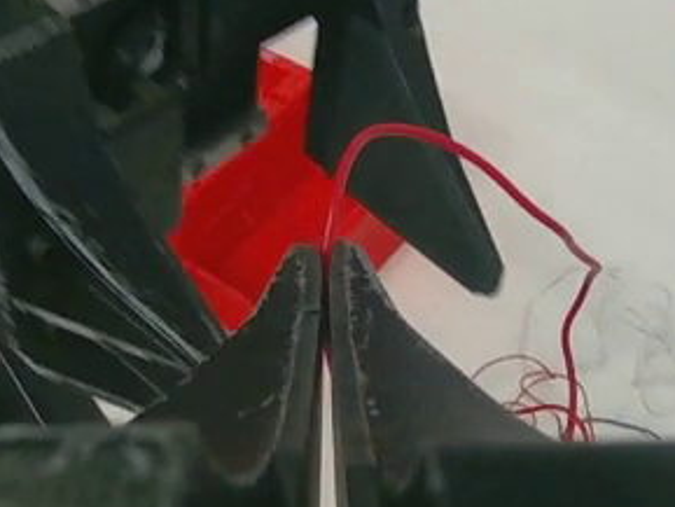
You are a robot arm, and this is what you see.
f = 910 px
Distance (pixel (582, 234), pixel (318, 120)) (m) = 0.385
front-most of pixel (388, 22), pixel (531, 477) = pixel (531, 477)
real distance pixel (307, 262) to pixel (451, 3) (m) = 0.681
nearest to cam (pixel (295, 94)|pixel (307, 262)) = pixel (307, 262)
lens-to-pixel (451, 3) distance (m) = 0.772
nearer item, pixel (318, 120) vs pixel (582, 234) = pixel (318, 120)
